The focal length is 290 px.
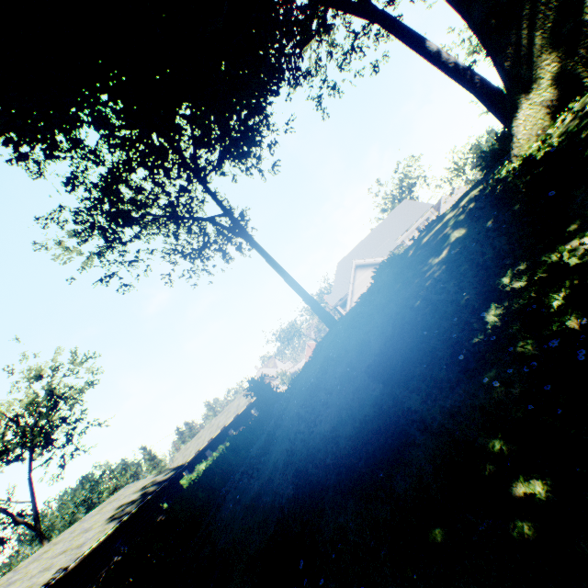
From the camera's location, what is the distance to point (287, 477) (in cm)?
684

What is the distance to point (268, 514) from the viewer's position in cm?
638

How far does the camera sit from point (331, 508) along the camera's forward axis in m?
4.69

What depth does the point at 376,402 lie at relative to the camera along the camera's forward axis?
5492 mm

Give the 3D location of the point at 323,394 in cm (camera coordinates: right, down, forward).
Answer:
(83, 278, 813)

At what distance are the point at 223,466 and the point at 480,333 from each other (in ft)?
59.0

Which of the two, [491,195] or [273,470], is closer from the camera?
[491,195]

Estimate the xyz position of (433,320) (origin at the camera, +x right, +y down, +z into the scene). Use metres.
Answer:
(2.65, 0.50, 5.59)

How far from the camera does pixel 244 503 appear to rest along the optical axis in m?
8.23

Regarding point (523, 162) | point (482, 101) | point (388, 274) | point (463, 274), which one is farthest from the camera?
point (482, 101)

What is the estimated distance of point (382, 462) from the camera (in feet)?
14.1

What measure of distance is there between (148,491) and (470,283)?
27.6 m

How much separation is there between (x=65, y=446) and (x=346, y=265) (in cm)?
4400

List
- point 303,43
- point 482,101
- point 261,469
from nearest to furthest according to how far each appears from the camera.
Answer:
point 261,469 < point 482,101 < point 303,43

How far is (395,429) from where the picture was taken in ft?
15.1

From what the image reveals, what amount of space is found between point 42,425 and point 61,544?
15.0 m

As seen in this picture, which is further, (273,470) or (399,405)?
(273,470)

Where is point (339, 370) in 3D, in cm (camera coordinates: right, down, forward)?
(126, 213, 815)

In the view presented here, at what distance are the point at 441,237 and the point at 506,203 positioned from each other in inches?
72.3

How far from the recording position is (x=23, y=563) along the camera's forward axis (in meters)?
18.8

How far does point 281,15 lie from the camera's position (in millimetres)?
13398

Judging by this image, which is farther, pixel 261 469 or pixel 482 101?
pixel 482 101

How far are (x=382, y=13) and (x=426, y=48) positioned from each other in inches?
106
